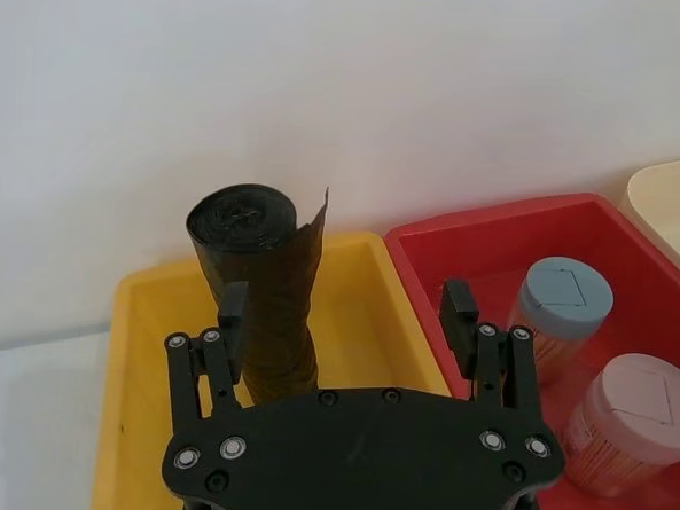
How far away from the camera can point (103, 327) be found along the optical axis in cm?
40.5

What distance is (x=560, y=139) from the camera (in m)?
0.38

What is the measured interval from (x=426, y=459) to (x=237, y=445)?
4.3 cm

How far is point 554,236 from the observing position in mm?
415

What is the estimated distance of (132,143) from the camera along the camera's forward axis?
292 millimetres

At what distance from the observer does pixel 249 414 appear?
11.2cm

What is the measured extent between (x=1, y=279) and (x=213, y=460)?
1.094 feet

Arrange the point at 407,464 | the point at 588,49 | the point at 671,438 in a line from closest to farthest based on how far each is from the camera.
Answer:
1. the point at 407,464
2. the point at 671,438
3. the point at 588,49

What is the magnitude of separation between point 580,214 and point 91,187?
401mm

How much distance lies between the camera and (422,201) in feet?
1.28

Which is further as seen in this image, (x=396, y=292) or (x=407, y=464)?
(x=396, y=292)

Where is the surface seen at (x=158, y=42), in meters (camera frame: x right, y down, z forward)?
(-0.103, -0.121, 0.253)

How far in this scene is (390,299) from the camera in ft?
1.06

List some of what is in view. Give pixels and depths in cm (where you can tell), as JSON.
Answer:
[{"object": "yellow bin", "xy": [147, 316], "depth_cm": 34.0}, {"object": "thinner black roll", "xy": [262, 283]}]

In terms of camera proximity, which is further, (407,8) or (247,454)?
(407,8)

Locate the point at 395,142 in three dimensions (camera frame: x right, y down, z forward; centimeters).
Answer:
(4.2, -8.5, 34.0)

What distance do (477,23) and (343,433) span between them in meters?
0.28

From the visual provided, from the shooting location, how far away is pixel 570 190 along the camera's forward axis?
42.9cm
